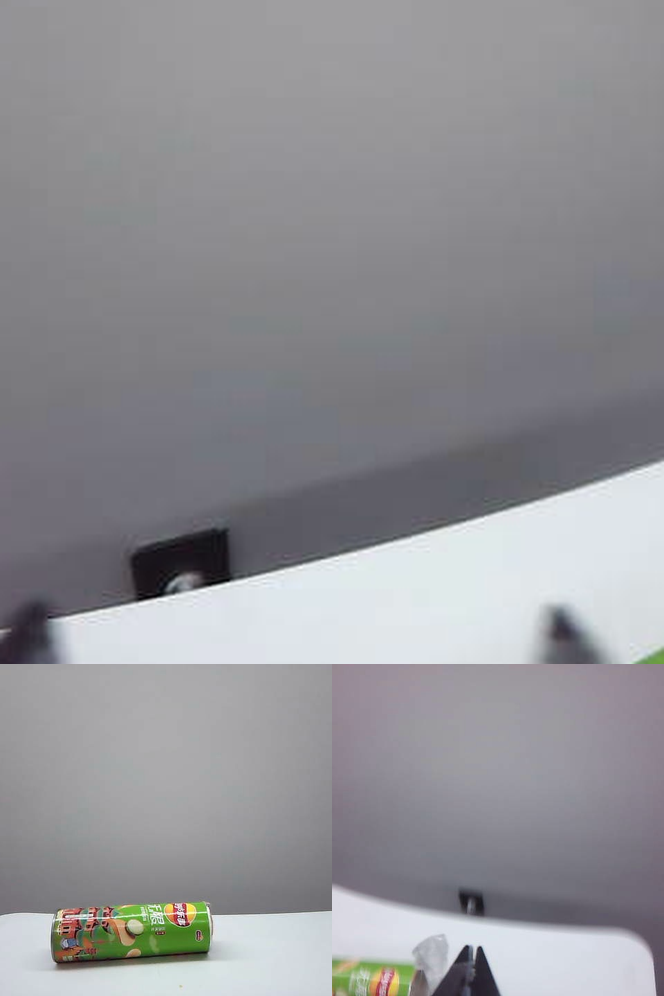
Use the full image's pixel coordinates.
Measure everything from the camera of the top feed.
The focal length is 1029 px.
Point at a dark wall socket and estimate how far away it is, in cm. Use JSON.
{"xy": [182, 562], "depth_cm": 94.1}
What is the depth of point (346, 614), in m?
0.50
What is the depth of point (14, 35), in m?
0.70
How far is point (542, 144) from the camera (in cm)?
88.1
